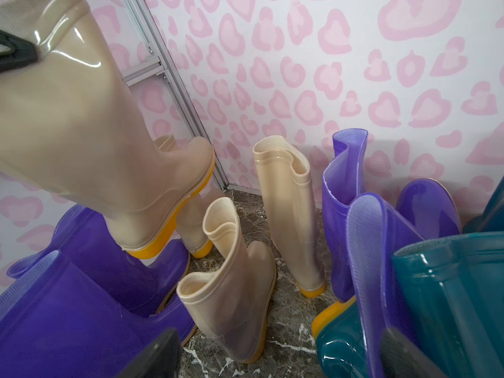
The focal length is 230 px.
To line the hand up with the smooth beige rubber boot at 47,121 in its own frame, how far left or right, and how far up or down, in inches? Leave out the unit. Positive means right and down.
-8.8, -2.3
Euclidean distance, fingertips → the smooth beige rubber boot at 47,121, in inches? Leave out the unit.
11.3
